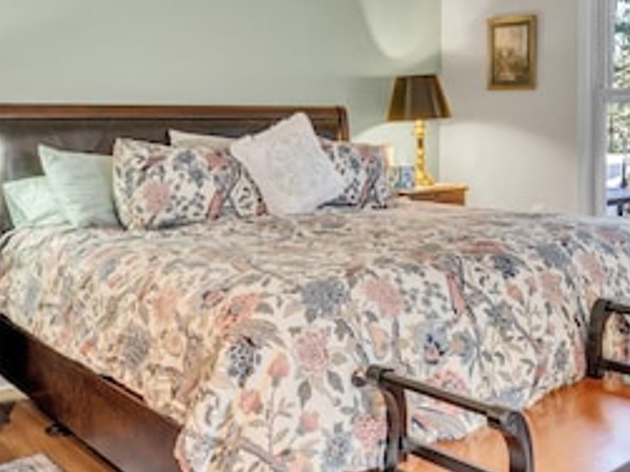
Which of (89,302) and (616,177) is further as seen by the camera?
(616,177)

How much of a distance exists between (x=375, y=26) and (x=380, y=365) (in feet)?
11.2

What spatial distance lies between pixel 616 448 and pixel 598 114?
2898mm

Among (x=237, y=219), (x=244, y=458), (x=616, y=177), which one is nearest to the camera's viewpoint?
(x=244, y=458)

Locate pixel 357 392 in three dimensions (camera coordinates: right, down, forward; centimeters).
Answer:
(11, 37, 204)

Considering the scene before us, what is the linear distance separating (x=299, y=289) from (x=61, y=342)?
1.20m

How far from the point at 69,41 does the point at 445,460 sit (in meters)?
2.86

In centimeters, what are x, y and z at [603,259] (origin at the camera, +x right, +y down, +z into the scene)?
(98, 8, 272)

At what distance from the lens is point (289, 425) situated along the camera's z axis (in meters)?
1.94

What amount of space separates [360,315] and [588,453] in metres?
0.67

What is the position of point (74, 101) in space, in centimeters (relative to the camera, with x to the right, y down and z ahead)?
(-114, -65, 400)

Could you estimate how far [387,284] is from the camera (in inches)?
86.4

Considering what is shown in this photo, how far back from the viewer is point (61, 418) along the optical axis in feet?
10.4

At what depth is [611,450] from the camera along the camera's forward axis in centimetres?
211

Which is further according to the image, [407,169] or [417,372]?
[407,169]

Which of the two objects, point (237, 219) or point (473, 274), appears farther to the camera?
point (237, 219)

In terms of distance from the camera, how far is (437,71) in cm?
546

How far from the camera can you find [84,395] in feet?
9.56

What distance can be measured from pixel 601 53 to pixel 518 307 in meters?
2.71

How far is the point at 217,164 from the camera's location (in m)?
3.56

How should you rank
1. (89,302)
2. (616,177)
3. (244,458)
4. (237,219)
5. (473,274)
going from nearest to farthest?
(244,458), (473,274), (89,302), (237,219), (616,177)

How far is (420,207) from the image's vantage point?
12.8 feet

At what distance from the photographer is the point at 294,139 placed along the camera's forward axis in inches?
149
